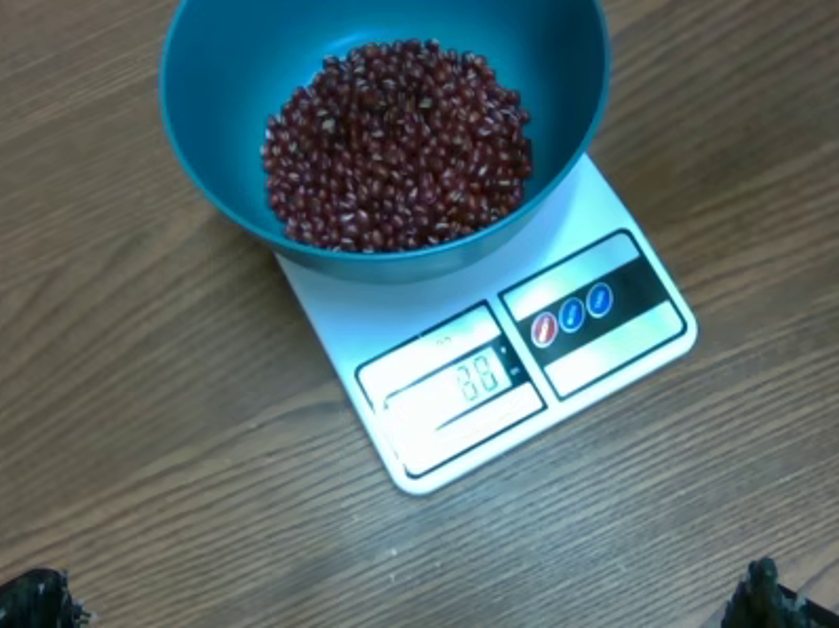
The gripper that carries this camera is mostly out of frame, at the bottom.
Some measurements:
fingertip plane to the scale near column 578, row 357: 20.3 cm
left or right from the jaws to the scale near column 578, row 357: Right
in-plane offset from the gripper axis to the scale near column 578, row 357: Right 7.5 cm, then down 5.6 cm
